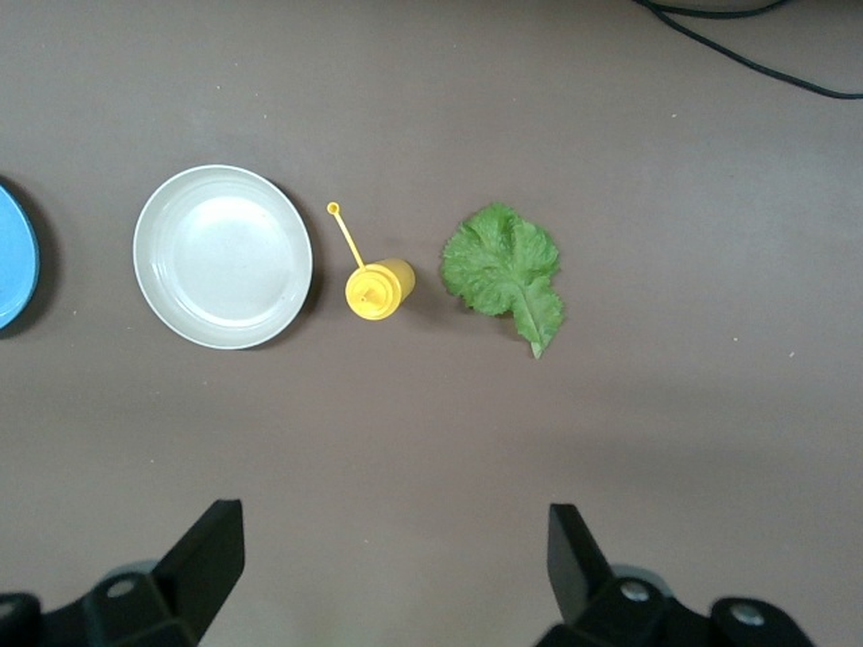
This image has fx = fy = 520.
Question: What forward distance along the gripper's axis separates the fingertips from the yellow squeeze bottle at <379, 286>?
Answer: 27.7 cm

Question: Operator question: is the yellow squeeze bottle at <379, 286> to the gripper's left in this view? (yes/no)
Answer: yes

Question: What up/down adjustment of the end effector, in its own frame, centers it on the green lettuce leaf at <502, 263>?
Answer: up by 8.0 cm

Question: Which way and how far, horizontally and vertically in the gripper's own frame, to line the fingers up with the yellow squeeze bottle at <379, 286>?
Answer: left by 3.2 cm, then up by 6.1 cm

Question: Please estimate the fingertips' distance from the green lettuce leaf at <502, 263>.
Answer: 42.4 cm

